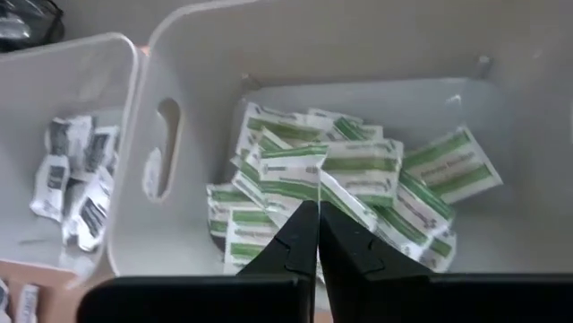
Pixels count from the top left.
The green-and-white strip sachet at (x=450, y=164) is roughly 3 cm across.
The green-and-white strip sachet at (x=450, y=164) and the white sachet at (x=30, y=290) differ in depth, and the closer of them is the green-and-white strip sachet.
